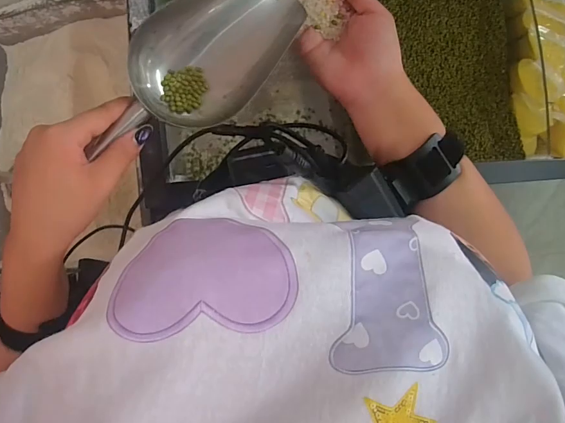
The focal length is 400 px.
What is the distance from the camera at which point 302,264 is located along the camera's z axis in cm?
16.8

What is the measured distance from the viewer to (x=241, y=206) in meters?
0.220

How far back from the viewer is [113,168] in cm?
23.7

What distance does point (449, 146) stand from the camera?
0.887ft

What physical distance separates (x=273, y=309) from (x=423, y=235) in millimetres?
79

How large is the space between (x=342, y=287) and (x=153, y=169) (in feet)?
1.113

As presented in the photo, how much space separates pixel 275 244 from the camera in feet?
0.569

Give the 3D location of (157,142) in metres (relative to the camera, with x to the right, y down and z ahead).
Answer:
(-0.146, -0.082, 0.444)

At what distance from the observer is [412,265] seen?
0.171m

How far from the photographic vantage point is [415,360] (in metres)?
0.143

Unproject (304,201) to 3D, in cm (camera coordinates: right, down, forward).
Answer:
(1.5, -0.7, 26.8)

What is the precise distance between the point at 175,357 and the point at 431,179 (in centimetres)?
21.0

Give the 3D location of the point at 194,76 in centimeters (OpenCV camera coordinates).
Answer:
(-6.7, -10.8, 29.5)

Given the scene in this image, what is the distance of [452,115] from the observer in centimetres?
58.9

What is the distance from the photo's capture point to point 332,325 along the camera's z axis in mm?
157

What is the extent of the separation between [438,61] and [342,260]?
515 mm

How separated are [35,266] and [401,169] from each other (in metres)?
0.260

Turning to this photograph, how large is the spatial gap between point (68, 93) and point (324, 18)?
464 millimetres
